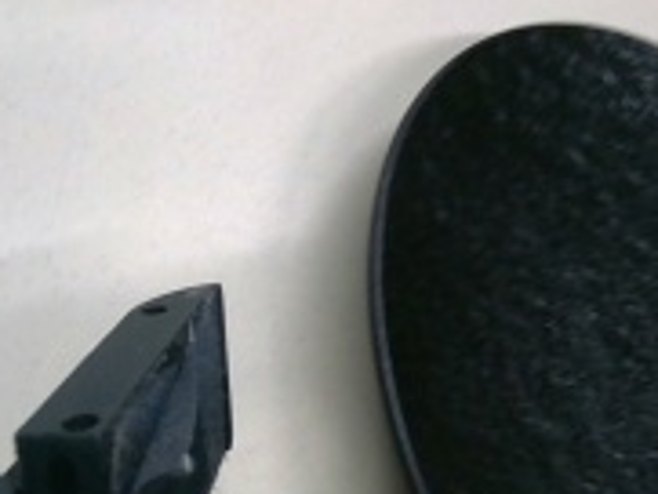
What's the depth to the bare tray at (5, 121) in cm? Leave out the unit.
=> 16.4
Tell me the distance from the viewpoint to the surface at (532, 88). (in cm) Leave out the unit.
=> 21.0
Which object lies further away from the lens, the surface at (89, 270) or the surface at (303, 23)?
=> surface at (303, 23)
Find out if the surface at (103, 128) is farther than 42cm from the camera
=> Nope
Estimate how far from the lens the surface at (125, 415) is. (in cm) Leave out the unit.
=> 7.2
